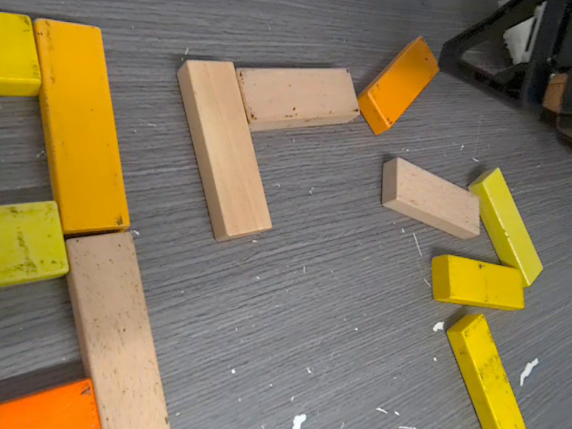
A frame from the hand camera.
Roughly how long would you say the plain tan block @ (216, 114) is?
about 89 millimetres
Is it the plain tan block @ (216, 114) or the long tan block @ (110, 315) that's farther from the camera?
the plain tan block
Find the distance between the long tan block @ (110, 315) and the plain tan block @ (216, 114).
about 114 millimetres
